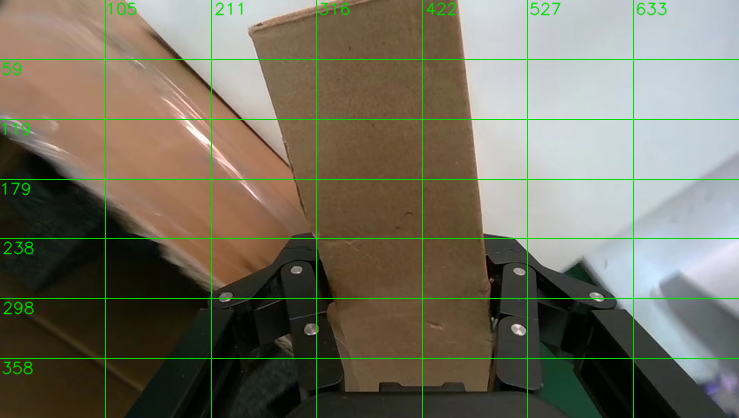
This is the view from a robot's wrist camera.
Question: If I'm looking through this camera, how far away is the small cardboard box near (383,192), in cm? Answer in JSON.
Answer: {"value_cm": 11.5}

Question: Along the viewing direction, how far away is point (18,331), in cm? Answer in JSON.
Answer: {"value_cm": 36.3}

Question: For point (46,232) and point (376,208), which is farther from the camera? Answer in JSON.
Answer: {"value": "point (46,232)"}

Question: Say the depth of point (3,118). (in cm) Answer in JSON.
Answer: {"value_cm": 17.8}

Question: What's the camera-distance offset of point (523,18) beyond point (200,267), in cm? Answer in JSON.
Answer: {"value_cm": 13.9}

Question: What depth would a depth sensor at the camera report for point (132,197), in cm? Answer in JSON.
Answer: {"value_cm": 19.9}

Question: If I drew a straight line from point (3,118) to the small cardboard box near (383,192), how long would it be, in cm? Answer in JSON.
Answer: {"value_cm": 19.2}

